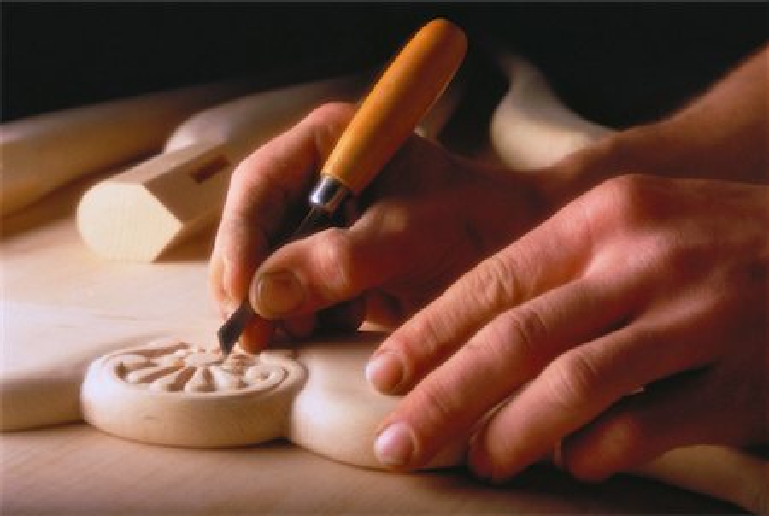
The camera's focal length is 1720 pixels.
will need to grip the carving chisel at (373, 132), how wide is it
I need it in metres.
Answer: ~0.024 m
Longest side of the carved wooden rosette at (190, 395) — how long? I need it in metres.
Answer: ~0.089 m
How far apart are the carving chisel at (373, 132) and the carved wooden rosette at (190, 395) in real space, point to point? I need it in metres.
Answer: ~0.145 m
